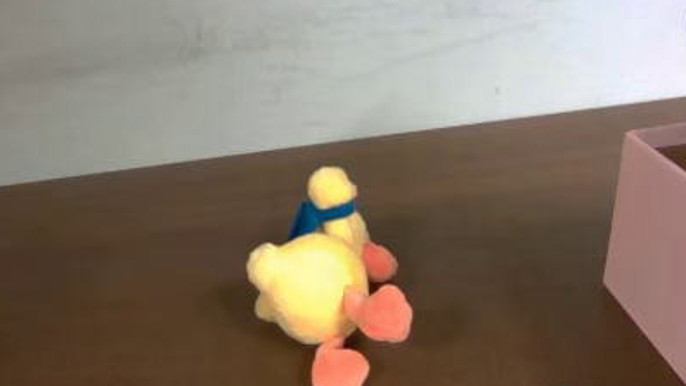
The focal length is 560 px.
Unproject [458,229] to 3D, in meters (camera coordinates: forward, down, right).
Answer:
(0.451, 0.029, 0.087)

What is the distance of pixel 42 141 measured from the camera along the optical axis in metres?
0.627

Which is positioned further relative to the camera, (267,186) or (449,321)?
(267,186)

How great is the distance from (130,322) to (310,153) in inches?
11.39

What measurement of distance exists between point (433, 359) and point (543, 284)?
0.098m

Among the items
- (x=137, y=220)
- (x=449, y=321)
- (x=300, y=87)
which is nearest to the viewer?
(x=449, y=321)

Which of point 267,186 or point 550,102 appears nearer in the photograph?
point 267,186

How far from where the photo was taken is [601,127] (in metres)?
0.585

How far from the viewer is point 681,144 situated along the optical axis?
0.330 meters

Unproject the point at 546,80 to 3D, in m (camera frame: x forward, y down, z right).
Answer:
(0.613, -0.114, 0.204)

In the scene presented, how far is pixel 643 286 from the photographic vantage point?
33.1cm

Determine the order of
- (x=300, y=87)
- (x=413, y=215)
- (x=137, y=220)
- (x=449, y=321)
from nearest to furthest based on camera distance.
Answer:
(x=449, y=321) → (x=413, y=215) → (x=137, y=220) → (x=300, y=87)

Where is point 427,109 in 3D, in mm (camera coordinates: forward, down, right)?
(624, -88, 86)

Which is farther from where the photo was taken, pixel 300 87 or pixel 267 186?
pixel 300 87

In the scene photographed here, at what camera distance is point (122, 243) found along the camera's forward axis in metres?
0.490

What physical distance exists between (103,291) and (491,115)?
432 mm

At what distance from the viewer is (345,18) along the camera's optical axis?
1.895 feet

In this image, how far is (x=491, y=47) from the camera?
0.597 metres

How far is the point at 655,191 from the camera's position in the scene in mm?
310

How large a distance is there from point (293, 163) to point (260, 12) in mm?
157

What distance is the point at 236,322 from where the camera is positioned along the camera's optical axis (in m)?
0.378

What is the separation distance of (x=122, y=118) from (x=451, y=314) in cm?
43.7

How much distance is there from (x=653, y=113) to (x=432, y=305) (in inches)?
14.28
